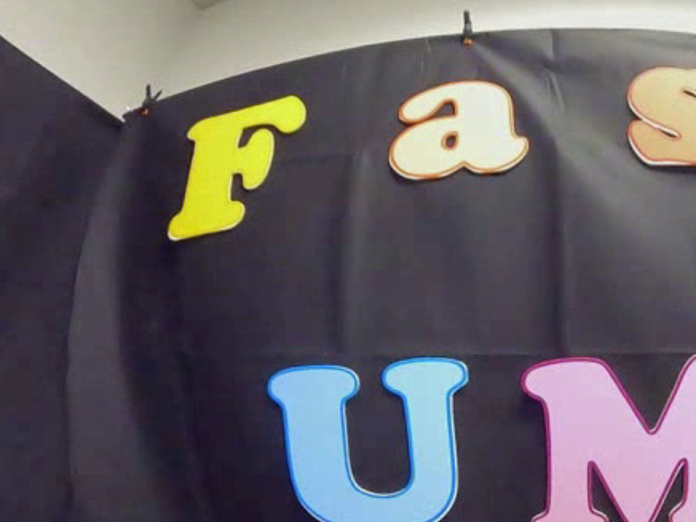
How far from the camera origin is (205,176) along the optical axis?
1.055 m

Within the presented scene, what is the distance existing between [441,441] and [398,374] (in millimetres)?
133

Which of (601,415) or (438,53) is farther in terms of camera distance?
(438,53)

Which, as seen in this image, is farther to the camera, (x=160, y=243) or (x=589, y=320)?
(x=160, y=243)

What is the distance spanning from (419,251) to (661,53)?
0.638m

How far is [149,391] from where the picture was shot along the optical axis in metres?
0.932

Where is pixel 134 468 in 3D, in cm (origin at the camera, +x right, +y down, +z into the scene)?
(-44.9, 41.3, 87.3)

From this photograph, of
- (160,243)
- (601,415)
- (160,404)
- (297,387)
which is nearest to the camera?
(601,415)

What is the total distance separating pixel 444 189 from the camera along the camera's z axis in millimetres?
841

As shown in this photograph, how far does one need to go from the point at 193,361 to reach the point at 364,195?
460 millimetres

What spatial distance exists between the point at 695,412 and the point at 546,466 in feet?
0.762

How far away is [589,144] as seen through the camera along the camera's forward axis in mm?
762

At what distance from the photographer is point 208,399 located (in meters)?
0.892

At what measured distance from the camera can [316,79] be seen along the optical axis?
1.062 metres

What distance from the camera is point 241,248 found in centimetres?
95.6

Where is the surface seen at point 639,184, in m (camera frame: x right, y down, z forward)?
(0.437, -0.156, 0.699)

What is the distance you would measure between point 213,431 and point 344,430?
0.902ft

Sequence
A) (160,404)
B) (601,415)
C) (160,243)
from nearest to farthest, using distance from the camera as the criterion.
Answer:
(601,415) < (160,404) < (160,243)

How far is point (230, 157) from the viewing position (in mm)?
1044

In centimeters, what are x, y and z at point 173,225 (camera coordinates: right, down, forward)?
(-37.4, -9.7, 104.5)

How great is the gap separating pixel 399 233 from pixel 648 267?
15.72 inches

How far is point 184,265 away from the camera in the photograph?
100.5 centimetres
